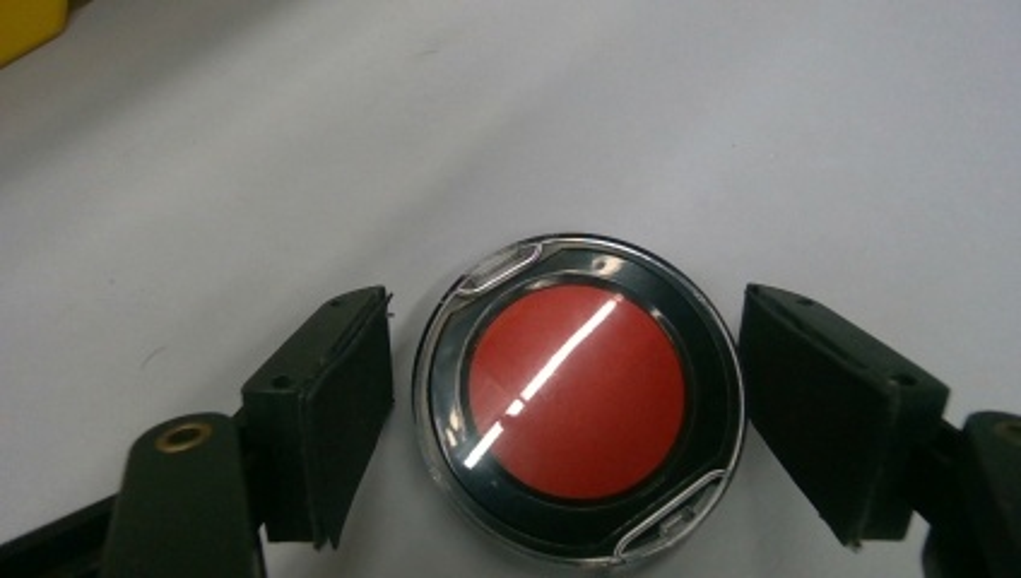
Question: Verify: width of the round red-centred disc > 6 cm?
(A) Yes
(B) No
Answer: (B)

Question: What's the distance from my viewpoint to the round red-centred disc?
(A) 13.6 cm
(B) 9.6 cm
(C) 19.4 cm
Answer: (B)

